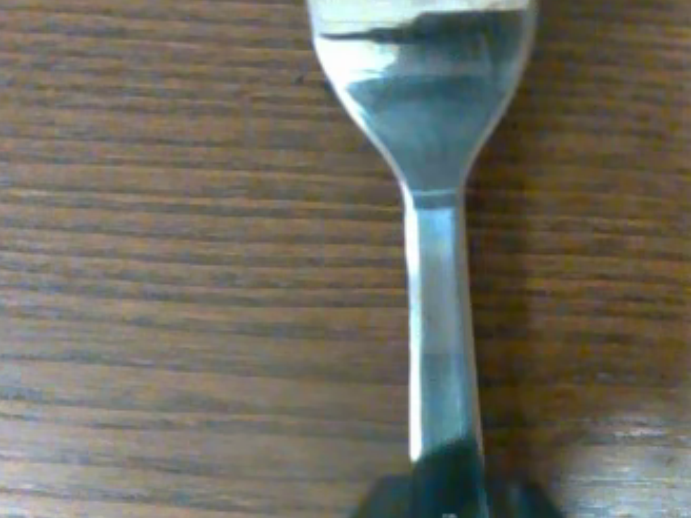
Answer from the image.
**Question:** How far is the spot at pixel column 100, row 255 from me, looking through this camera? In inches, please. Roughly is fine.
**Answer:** About 4 inches.

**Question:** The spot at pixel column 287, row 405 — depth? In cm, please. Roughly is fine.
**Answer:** About 10 centimeters.

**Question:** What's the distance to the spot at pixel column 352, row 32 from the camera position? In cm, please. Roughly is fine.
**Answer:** About 8 centimeters.

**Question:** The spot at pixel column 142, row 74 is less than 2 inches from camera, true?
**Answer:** No.

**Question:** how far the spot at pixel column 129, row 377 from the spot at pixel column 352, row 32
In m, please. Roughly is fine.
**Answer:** About 0.06 meters.

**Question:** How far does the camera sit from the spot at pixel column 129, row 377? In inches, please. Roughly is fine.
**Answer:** About 4 inches.

